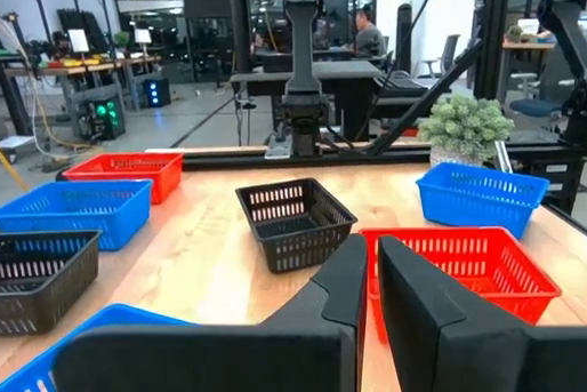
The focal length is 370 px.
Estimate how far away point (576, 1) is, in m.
0.894
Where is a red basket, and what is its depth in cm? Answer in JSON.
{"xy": [476, 254], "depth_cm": 38.4}
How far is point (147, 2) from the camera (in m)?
4.070
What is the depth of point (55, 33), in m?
3.528
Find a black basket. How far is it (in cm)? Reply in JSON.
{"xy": [299, 220], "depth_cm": 52.7}
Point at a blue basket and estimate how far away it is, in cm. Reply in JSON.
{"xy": [472, 196], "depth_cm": 46.0}
